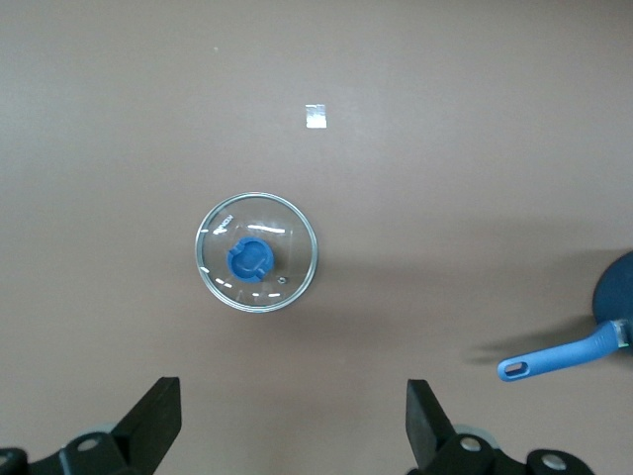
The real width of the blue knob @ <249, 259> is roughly 53 millimetres.
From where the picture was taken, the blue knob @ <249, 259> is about 497 millimetres away.
